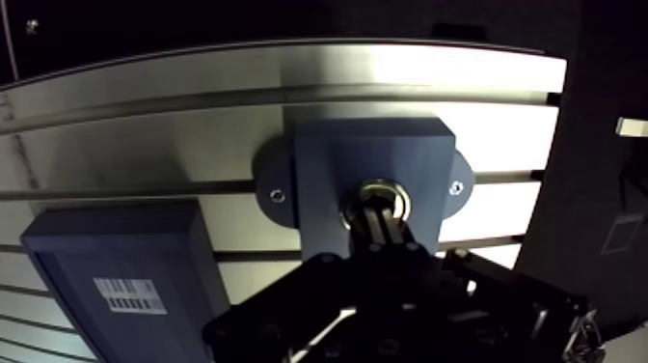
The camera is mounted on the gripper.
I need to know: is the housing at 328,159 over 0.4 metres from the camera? No
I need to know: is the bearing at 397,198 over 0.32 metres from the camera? No
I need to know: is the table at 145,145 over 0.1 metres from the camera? Yes
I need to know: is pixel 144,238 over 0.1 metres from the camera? Yes
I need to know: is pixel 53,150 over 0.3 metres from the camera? No
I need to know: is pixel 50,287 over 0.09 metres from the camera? Yes
